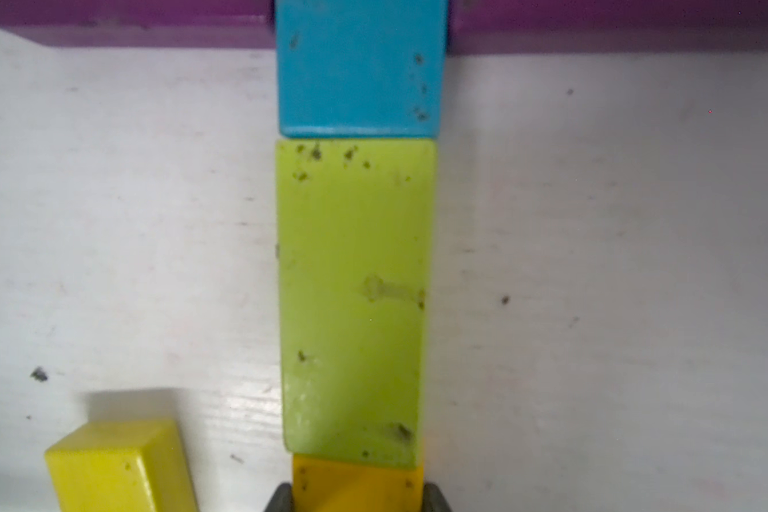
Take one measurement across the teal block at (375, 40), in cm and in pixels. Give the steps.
Physical span ≈ 2.9 cm
Endpoints: (277, 40), (444, 40)
Span in the image = 444 - 277 = 167 px
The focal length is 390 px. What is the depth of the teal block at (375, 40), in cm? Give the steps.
Distance = focal length × physical span / span in the image = 390 × 2.9 / 167 = 6.8 cm
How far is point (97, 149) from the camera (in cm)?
9.0
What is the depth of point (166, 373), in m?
0.10
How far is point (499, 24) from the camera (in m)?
0.06
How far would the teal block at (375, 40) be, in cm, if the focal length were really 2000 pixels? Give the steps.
Distance = focal length × physical span / span in the image = 2000 × 2.9 / 167 = 34.7 cm
